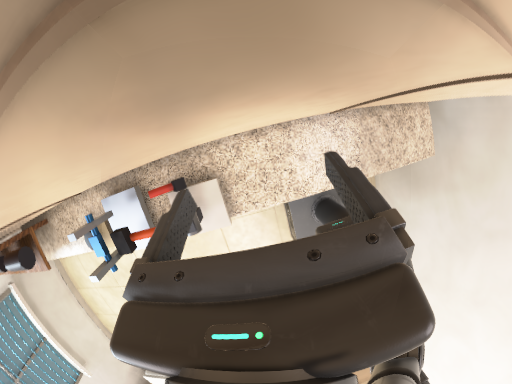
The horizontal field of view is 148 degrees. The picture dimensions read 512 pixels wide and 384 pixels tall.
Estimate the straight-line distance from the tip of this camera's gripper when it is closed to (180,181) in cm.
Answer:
34.9

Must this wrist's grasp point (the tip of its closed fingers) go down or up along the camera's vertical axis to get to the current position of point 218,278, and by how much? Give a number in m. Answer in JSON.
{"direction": "down", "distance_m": 0.038}

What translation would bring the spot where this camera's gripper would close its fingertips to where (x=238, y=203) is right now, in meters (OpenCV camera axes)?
(-0.048, 0.040, 0.388)

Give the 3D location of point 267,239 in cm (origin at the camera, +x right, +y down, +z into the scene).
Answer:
(9.4, 38.9, 158.8)

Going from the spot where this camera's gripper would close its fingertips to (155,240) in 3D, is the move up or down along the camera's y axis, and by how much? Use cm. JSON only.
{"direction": "down", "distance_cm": 3.9}

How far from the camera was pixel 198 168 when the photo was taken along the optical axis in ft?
1.68

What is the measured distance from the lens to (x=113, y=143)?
12.2 centimetres

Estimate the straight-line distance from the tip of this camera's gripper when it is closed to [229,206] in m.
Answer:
0.40

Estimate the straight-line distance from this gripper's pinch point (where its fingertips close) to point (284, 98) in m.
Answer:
0.09

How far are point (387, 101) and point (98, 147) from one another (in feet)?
1.82

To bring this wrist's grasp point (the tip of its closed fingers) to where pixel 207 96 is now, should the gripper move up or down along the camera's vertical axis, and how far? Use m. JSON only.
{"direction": "up", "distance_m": 0.046}

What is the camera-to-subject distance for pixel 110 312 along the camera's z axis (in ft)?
5.63

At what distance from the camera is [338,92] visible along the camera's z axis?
18.5 cm

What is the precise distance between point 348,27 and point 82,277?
2.84 meters

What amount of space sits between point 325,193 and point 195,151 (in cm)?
94.4

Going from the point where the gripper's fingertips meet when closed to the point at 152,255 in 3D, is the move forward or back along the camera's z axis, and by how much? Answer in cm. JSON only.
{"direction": "back", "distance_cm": 5.5}

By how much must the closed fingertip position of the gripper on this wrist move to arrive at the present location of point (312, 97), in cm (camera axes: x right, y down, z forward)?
(6.2, -9.5, 3.9)

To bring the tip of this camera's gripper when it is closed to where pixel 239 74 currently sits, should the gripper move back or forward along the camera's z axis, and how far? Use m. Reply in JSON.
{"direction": "back", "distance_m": 0.073}

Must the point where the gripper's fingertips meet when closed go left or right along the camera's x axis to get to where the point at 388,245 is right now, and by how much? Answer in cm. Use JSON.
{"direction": "right", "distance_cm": 4.3}

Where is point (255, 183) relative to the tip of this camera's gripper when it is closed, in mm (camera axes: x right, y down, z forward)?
(-1, -14, 379)
